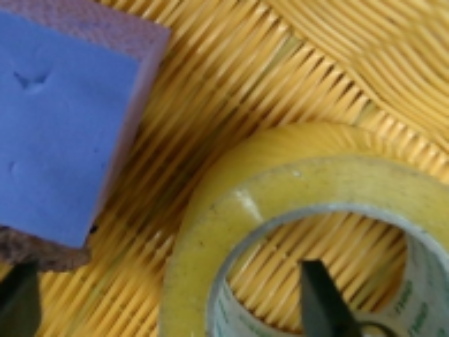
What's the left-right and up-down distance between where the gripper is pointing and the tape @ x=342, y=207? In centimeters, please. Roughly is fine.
5 cm to the right; 3 cm up

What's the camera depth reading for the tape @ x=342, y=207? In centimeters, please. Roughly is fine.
13 cm

